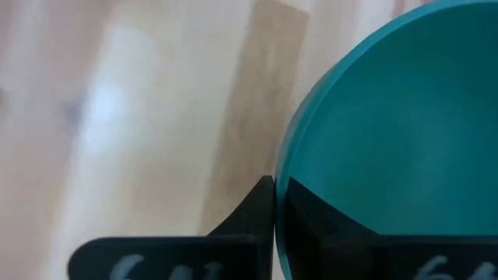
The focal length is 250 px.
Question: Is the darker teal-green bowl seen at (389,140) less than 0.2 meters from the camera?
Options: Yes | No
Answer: Yes

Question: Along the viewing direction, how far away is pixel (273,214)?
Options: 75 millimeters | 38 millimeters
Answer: 75 millimeters

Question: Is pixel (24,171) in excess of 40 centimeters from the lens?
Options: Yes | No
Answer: No

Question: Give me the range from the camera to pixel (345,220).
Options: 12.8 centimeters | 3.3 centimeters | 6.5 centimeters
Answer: 6.5 centimeters

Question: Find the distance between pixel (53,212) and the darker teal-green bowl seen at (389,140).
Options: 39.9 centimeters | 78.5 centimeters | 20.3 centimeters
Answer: 20.3 centimeters

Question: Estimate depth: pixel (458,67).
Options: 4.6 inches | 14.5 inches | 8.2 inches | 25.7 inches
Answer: 4.6 inches

